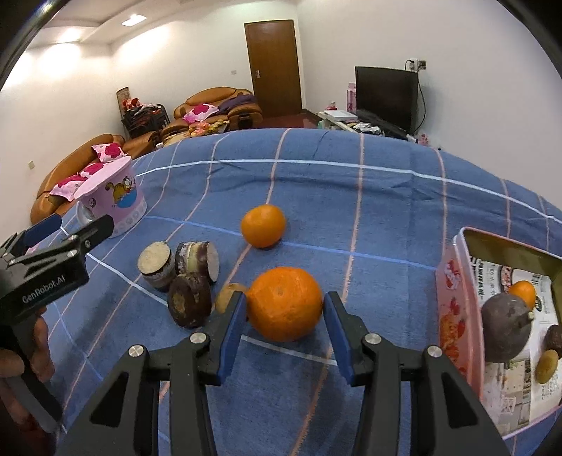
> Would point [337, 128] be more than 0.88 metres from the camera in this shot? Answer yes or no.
Yes
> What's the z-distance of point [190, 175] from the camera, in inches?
10.6 inches
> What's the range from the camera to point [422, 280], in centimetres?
14.8 centimetres
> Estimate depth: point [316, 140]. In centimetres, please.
21.7 centimetres
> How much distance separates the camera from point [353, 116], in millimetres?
1661 millimetres
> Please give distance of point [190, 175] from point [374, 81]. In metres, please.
1.719 metres
